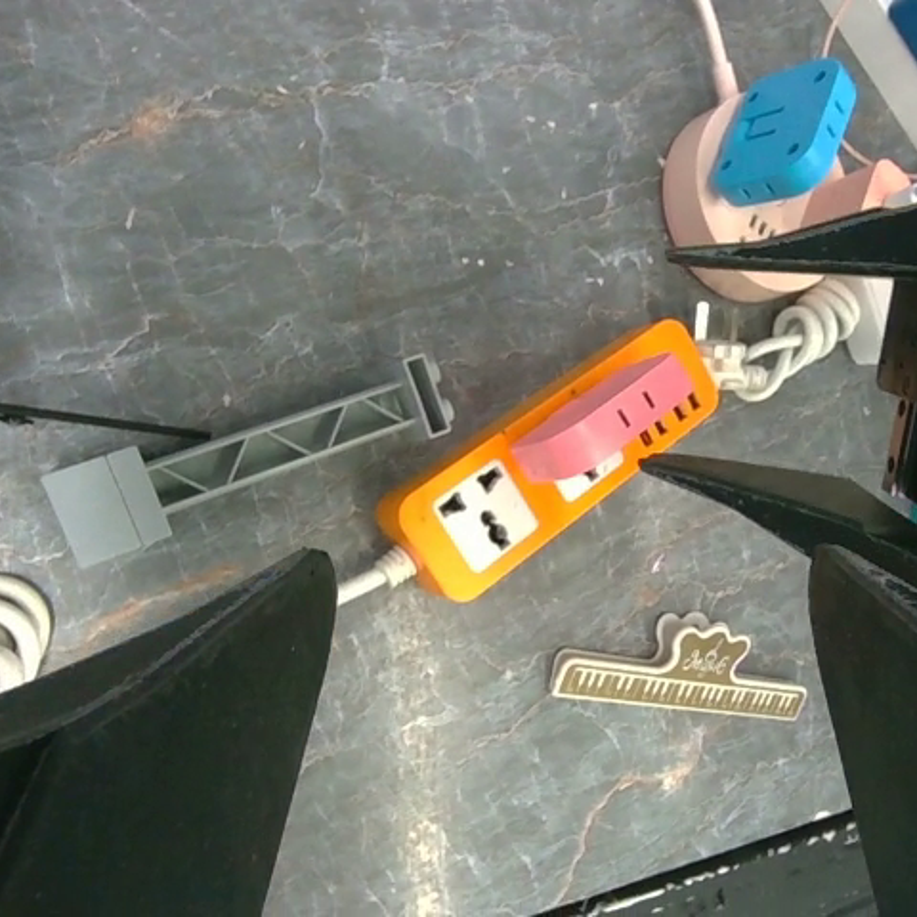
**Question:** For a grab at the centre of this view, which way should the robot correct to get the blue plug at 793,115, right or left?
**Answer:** right

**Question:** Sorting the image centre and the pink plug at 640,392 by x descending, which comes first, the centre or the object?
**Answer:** the object

